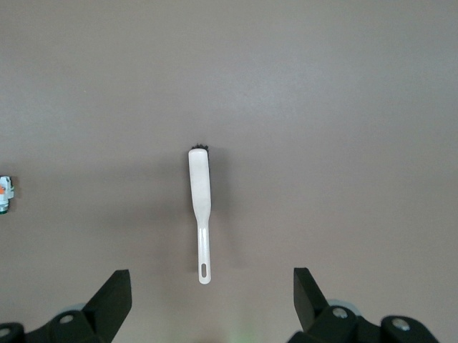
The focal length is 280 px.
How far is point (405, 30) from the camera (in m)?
0.555
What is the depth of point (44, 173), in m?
0.602
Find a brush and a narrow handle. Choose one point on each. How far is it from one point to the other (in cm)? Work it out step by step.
Brush: pixel (199, 171), depth ≈ 56.0 cm
Narrow handle: pixel (204, 239), depth ≈ 60.0 cm
Gap across the image ≈ 14.7 cm
Depth gap = 60.0 − 56.0 = 4.0 cm
Straight-line distance = √(gap across the image² + depth gap²) = √(14.7² + 4.0²) = 15.2 cm
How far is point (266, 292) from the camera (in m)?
0.663
